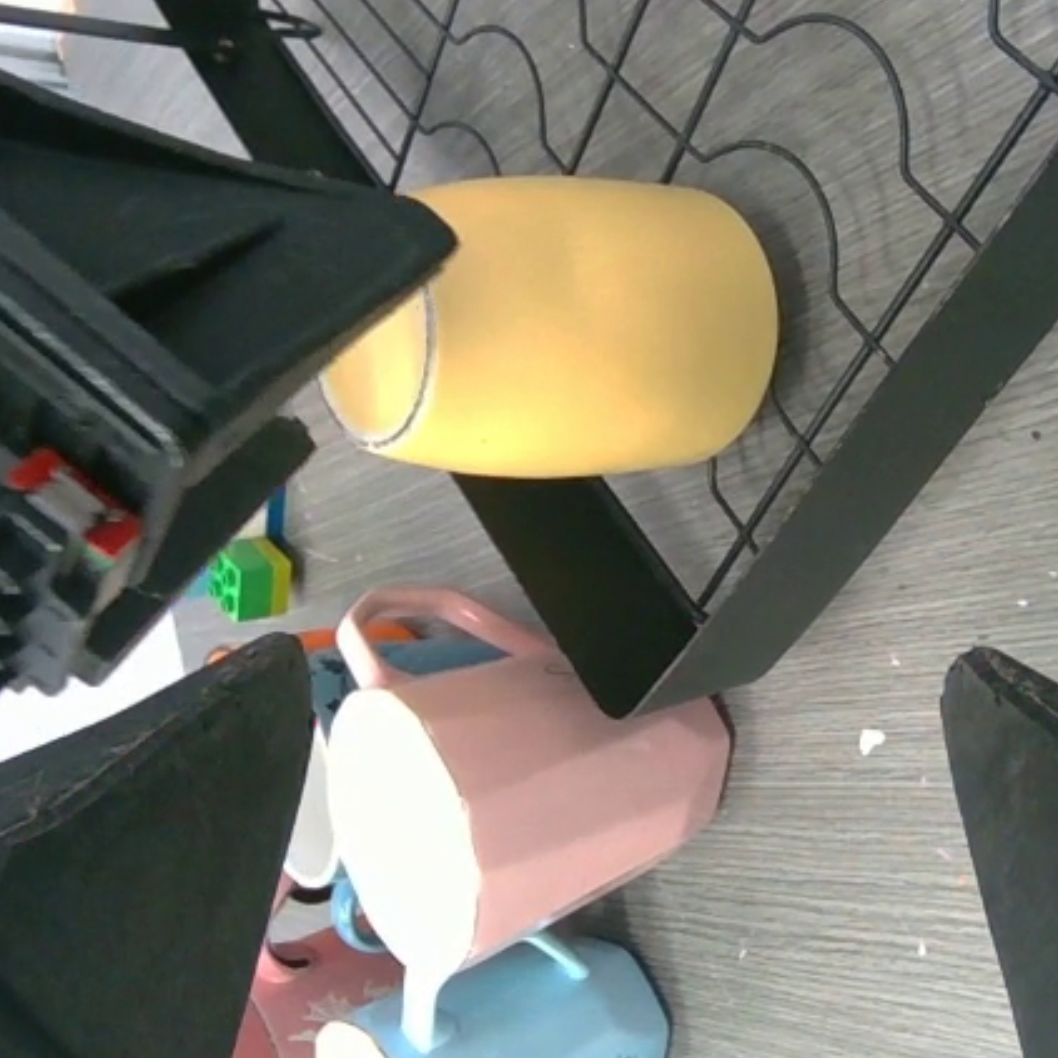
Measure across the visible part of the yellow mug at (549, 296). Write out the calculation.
True size ≈ 7.2 cm
Edges: (549, 179), (549, 475)
Apparent size = 475 - 179 = 296 px
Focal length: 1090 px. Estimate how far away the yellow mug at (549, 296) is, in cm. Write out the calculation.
Depth = focal length × true size / apparent size = 1090 × 7.2 / 296 = 26.5 cm
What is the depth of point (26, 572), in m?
0.16
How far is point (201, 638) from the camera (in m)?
0.72
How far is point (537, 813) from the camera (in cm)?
29.5
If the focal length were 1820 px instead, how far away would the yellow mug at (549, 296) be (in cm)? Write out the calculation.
Depth = focal length × true size / apparent size = 1820 × 7.2 / 296 = 44.3 cm
